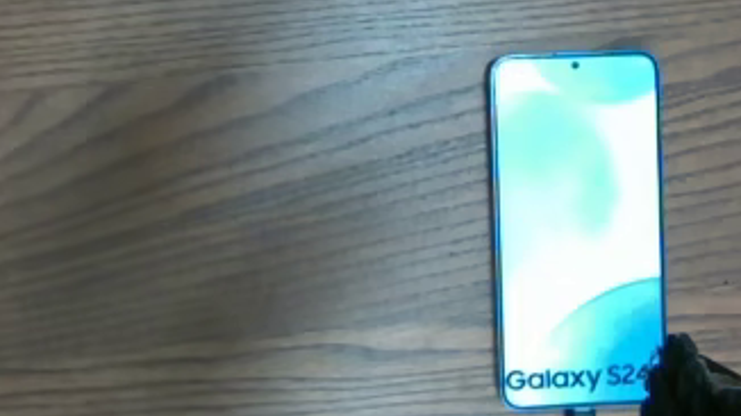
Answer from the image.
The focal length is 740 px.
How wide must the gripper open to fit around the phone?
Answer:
2.9 in
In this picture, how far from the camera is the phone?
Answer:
12.8 in
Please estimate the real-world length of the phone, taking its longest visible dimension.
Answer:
6.2 in
